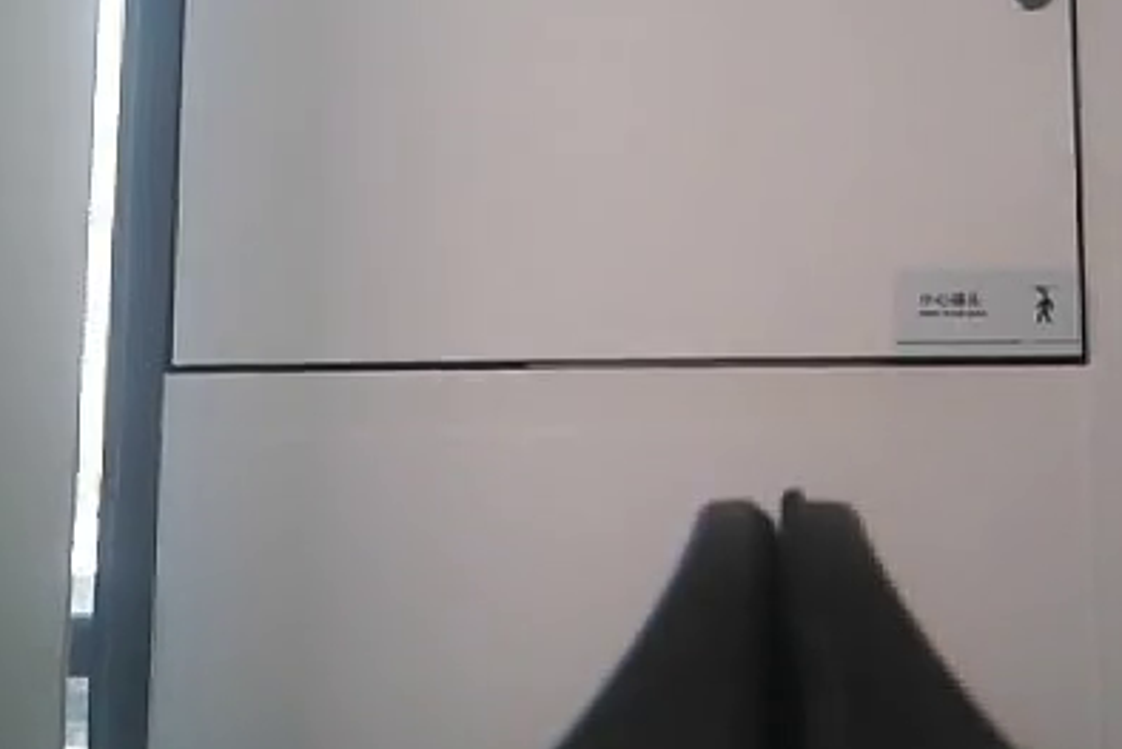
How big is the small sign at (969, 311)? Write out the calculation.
True span ≈ 14.7 cm
Edges: (895, 311), (1080, 311)
Apparent span = 1080 - 895 = 185 px
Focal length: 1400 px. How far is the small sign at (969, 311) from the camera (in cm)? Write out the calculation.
Depth = focal length × true span / apparent span = 1400 × 14.7 / 185 = 111.2 cm
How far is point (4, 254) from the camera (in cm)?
112.4
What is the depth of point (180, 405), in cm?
112.7
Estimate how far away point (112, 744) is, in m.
1.079
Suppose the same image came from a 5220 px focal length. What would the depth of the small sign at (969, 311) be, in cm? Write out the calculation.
Depth = focal length × true span / apparent span = 5220 × 14.7 / 185 = 414.8 cm
